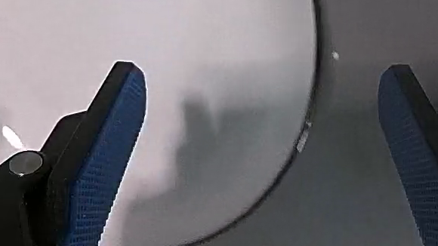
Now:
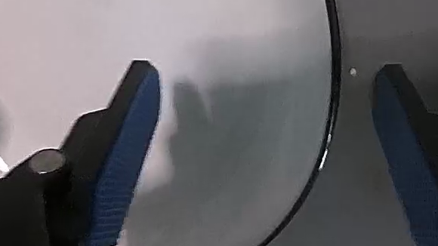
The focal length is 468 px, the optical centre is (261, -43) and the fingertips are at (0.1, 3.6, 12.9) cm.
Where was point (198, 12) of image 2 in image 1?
[193, 14]
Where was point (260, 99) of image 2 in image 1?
[244, 98]
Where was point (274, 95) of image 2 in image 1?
[257, 94]
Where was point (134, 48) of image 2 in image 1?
[129, 47]
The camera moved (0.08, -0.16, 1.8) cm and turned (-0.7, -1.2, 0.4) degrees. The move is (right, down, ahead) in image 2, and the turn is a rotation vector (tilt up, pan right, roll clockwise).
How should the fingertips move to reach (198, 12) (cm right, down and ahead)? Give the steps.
Same point in image 1: (193, 14)
Lens distortion: small
Without the rotation = (193, 14) rotated by (0.7, 1.2, -0.4) degrees = (203, 8)
Shift in x = 203 - 198 = 5 px, too small to triangulate
Depth: about 12.2 cm
Right of the camera = (x - centre x) * depth / focal length = (198 - 261) * 12.2 / 468 = -1.6 cm
Down from the camera = (y - centre y) * depth / focal length = (12 - (-43)) * 12.2 / 468 = 1.4 cm
From the fingertips = (right, down, depth) - fingertips = (-1.6, 1.4, 12.2) - (0.1, 3.6, 12.9) = (-1.7, -2.2, -0.7) cm
Between the fingers? no
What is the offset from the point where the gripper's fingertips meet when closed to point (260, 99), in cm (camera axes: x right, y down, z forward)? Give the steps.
Same point in image 1: (244, 98)
Lens distortion: small
Without the rotation = (244, 98) rotated by (0.7, 1.2, -0.4) degrees = (255, 92)
Shift in y = 92 - 99 = -7 px, too small to triangulate
Depth: about 11.8 cm
Right of the camera = (x - centre x) * depth / focal length = (260 - 261) * 11.8 / 468 = 0.0 cm
Down from the camera = (y - centre y) * depth / focal length = (99 - (-43)) * 11.8 / 468 = 3.6 cm
From the fingertips = (right, down, depth) - fingertips = (0.0, 3.6, 11.8) - (0.1, 3.6, 12.9) = (-0.1, 0.0, -1.1) cm
Between the fingers? yes
